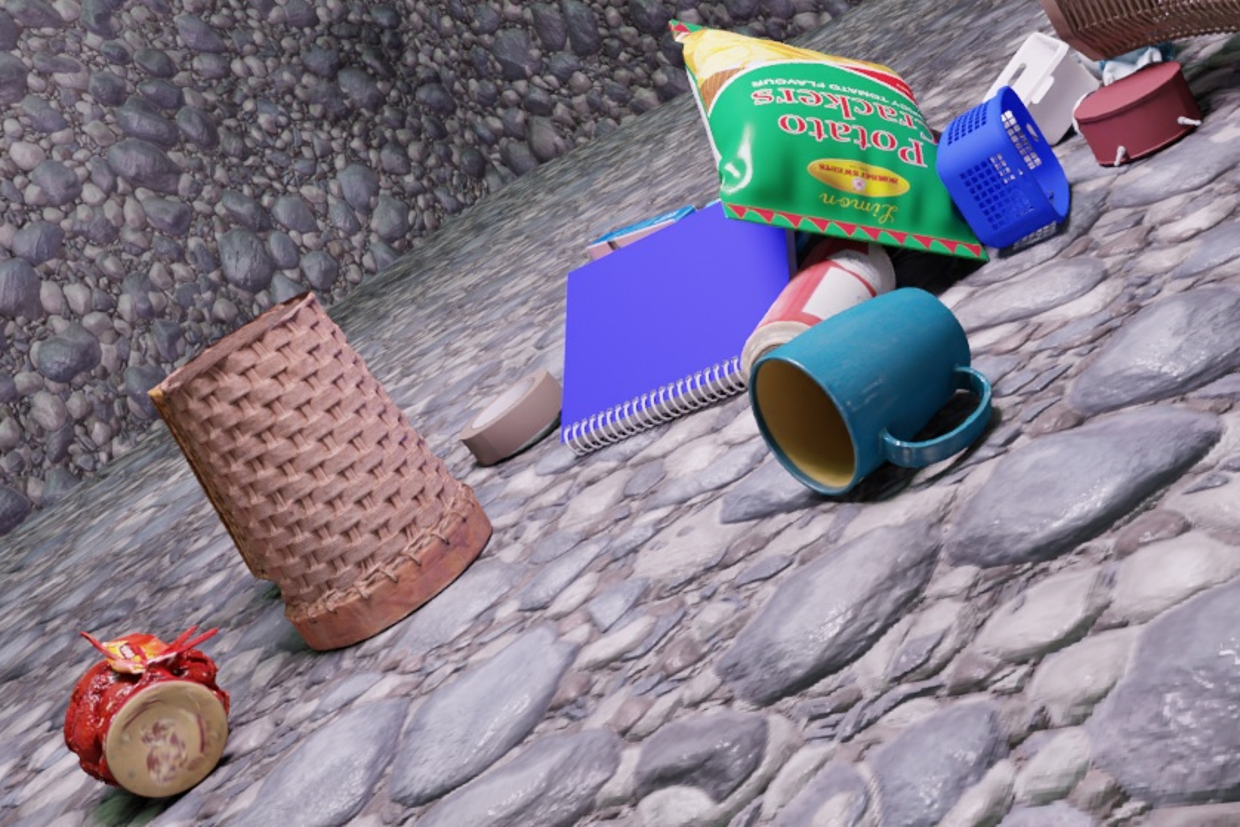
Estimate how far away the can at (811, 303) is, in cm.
89.7
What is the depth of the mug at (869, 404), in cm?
72.2
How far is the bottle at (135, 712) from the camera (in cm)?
85.6
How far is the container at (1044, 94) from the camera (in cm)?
115.9
